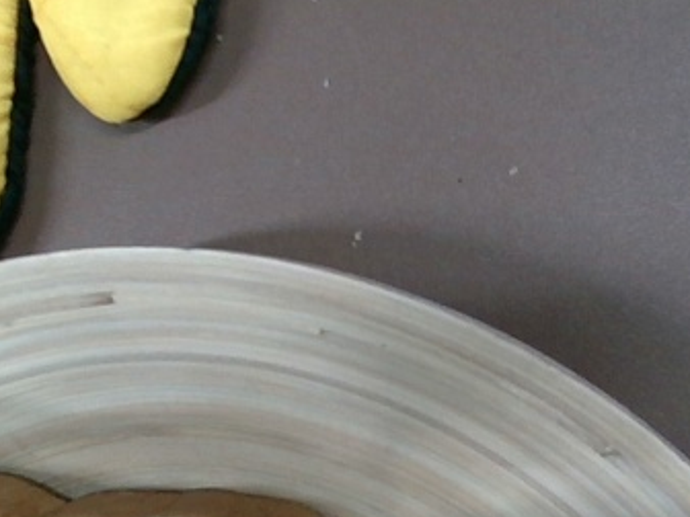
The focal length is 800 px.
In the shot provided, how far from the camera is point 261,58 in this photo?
0.198 m

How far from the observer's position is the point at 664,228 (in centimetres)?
17.2

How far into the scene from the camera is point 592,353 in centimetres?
17.7

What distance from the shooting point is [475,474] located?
0.160m

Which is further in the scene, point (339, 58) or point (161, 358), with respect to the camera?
point (339, 58)

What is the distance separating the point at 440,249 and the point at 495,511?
0.061 meters

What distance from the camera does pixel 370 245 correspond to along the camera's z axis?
0.626ft

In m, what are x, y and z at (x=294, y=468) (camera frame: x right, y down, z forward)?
(-0.011, 0.047, 0.175)

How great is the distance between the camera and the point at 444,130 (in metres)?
0.186

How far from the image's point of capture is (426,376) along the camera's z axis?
6.14 inches

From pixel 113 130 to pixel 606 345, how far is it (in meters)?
0.132

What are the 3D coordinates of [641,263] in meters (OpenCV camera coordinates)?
(0.067, 0.001, 0.174)

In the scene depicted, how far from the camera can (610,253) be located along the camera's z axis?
0.176 metres

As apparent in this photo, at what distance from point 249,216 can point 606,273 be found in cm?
8.7

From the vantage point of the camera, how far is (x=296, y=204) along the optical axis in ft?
0.643

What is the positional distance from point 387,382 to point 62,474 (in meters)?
0.084

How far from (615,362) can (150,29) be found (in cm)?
12.9

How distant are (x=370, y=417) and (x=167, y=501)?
1.82 inches

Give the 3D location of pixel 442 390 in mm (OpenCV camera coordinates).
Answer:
(19, 26, 156)

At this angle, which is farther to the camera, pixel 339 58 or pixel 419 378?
pixel 339 58

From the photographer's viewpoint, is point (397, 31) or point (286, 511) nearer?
point (286, 511)
